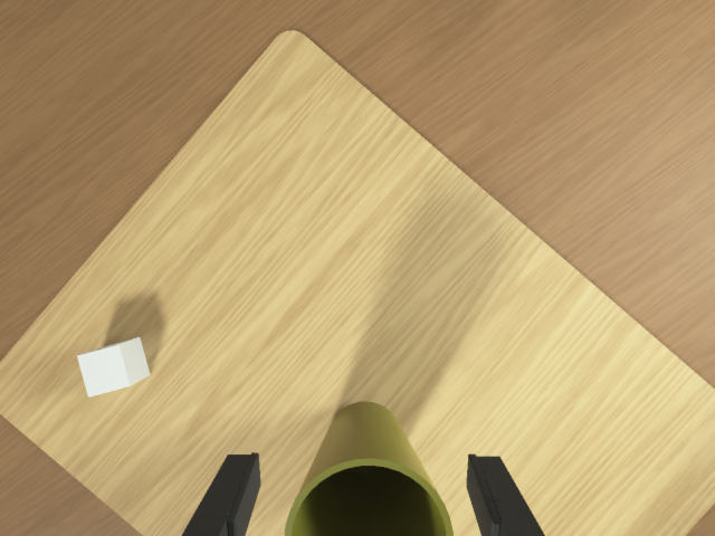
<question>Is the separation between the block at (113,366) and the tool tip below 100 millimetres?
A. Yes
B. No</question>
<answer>B</answer>
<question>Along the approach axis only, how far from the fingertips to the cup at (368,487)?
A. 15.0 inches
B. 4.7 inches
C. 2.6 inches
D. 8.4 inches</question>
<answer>B</answer>
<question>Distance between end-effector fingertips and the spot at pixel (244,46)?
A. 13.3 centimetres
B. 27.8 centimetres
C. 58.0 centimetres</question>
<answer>B</answer>
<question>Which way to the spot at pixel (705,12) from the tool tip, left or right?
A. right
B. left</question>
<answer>A</answer>
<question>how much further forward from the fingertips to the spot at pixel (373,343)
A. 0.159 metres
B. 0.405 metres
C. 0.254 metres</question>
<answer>A</answer>
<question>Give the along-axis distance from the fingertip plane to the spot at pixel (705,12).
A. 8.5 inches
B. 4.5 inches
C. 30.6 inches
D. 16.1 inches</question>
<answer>A</answer>
